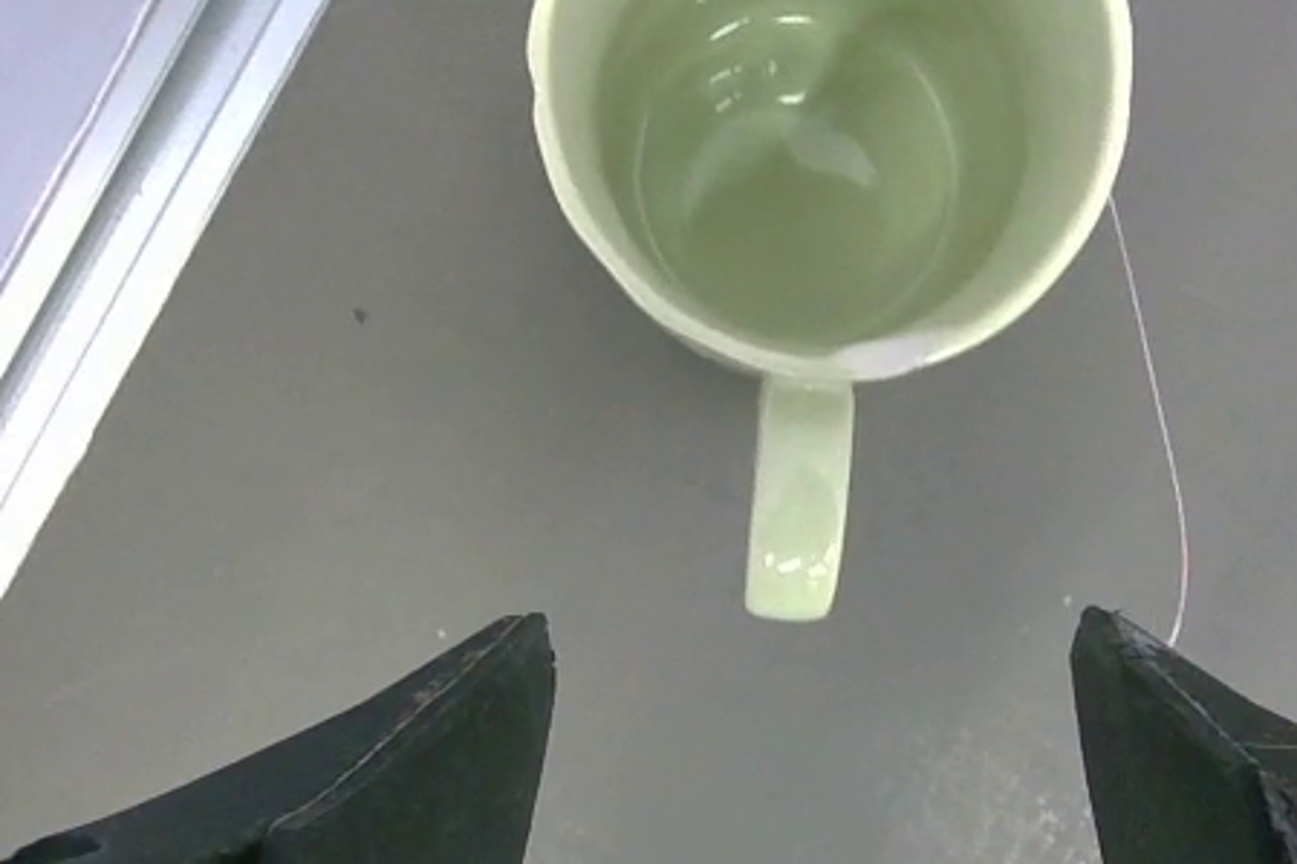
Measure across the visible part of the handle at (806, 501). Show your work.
Physical size ≈ 1.4 cm
Edge pixels: (755, 498), (848, 505)
Size in pixels = √((848 − 755)² + (505 − 498)²) = 93 px
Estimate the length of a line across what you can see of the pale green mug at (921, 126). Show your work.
Physical size ≈ 8.1 cm
Edge pixels: (611, 271), (1129, 29)
Size in pixels = √((1129 − 611)² + (271 − 29)²) = 572 px
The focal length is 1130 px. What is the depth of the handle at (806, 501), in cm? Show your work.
Depth = focal length × physical size / size in pixels = 1130 × 1.4 / 93 = 17.0 cm
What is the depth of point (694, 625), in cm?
25.4
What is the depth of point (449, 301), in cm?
24.5
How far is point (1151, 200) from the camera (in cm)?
25.3
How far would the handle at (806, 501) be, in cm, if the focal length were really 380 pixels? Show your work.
Depth = focal length × physical size / size in pixels = 380 × 1.4 / 93 = 5.7 cm
